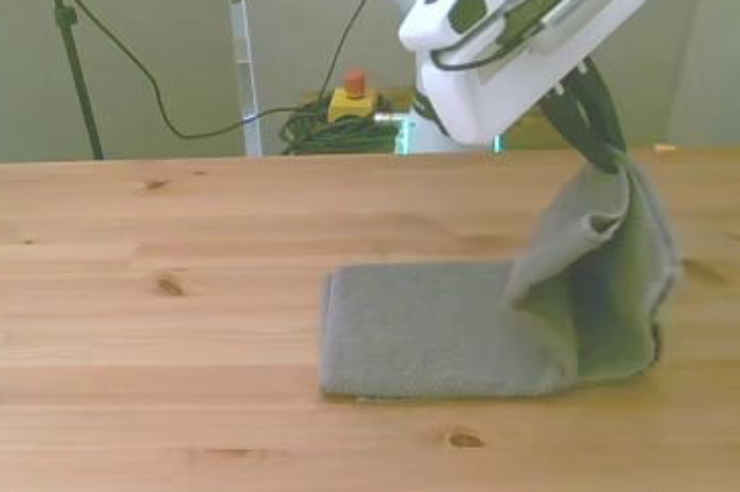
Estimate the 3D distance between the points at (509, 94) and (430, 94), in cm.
5.8
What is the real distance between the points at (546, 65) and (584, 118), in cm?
5.9
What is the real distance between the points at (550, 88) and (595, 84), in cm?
4.2
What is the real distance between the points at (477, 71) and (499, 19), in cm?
4.0
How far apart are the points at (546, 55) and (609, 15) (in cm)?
6.6
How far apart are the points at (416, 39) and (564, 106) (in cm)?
13.4
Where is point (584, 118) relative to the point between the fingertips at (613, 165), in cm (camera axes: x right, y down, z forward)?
-3.3, -3.5, -3.0
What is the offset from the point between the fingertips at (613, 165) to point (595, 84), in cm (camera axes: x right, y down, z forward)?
-2.5, -6.2, -3.0
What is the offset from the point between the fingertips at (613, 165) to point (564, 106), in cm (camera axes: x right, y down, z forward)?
-5.1, -4.3, -3.8
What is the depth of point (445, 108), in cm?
59.4
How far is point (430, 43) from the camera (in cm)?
56.7
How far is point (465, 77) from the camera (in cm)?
57.6
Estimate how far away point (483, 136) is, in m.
0.591
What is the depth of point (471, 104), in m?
0.582
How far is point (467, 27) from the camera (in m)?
0.559
